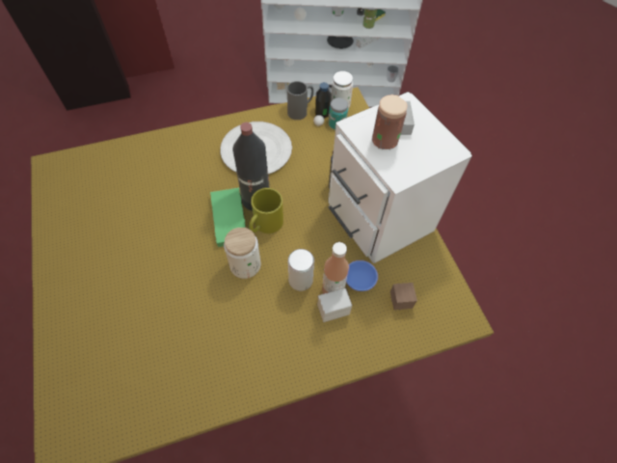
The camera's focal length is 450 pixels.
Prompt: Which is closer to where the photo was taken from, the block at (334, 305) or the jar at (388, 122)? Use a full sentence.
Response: For the block at (334, 305) versus the jar at (388, 122), closer to the camera is the jar.

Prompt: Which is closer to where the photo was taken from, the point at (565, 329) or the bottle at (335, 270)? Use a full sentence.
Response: For the point at (565, 329) versus the bottle at (335, 270), closer to the camera is the bottle at (335, 270).

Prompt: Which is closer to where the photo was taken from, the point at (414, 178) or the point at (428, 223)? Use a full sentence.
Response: For the point at (414, 178) versus the point at (428, 223), closer to the camera is the point at (414, 178).

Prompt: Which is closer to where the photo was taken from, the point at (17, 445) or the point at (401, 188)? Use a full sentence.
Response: For the point at (17, 445) versus the point at (401, 188), closer to the camera is the point at (401, 188).

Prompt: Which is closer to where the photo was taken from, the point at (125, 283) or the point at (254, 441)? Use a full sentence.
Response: For the point at (125, 283) versus the point at (254, 441), closer to the camera is the point at (125, 283).

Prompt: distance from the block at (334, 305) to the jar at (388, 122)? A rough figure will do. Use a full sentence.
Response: The vector from the block at (334, 305) to the jar at (388, 122) has a length of 464 millimeters.

